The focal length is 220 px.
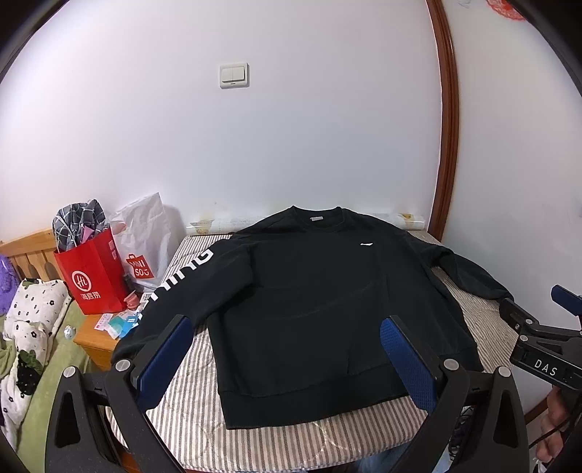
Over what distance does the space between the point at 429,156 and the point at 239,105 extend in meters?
0.705

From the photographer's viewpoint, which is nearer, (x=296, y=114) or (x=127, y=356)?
(x=127, y=356)

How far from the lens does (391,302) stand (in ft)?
1.362

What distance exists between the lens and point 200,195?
68.5 cm

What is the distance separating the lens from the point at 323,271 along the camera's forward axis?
1.712ft

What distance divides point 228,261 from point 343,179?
0.458 m

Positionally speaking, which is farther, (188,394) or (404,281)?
(404,281)

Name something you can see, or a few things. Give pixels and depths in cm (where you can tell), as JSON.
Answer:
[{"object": "striped cover", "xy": [189, 411], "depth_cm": 23.1}, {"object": "black long-sleeved sweatshirt", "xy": [312, 302], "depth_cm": 43.4}, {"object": "red paper bag", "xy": [94, 276]}, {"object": "white shopping bag", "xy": [145, 247], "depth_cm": 60.2}]

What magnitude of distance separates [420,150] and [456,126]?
199mm

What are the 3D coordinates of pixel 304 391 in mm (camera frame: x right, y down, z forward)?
(23, 196, 272)

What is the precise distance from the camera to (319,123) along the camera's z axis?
0.612 m

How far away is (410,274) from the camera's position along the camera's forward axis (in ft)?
1.625

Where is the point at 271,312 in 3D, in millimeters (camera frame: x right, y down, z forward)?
(-32, 112, 411)

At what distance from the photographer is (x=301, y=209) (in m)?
0.697

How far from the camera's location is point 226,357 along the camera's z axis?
1.025 feet

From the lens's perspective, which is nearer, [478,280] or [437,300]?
[437,300]

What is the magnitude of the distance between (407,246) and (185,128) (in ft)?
2.543

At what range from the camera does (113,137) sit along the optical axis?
53.7 centimetres
